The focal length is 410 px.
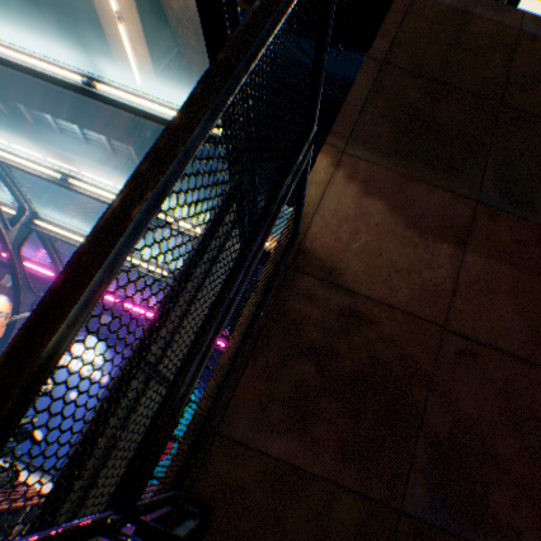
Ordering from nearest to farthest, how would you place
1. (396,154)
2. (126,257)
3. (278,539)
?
(126,257) → (278,539) → (396,154)

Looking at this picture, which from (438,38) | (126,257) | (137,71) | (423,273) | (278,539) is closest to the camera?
(126,257)

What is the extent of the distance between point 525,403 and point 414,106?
336cm

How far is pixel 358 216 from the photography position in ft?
13.0

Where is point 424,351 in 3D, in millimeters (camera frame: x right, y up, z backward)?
(1343, -702, -3380)

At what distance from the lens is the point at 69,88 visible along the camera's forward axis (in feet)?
22.0

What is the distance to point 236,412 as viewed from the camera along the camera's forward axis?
125 inches

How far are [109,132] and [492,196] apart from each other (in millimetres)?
20585

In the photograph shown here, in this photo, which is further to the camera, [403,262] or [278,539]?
[403,262]

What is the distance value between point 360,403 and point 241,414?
3.10 ft

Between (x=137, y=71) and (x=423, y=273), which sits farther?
(x=137, y=71)

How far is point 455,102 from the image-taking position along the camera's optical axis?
4667 millimetres

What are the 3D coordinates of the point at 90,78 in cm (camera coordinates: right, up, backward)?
(-272, 294, -665)

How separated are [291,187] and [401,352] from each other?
177cm

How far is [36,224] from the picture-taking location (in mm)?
13099

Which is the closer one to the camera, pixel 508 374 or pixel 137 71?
pixel 508 374

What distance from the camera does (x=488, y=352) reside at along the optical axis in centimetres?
338

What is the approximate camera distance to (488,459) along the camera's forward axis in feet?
9.86

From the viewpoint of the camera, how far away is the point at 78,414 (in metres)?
14.3

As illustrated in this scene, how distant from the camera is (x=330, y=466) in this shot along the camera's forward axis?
118 inches

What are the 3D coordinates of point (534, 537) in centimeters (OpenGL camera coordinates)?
(196, -199, -277)

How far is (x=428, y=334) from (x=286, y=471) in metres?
1.65

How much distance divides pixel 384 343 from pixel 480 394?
2.94ft
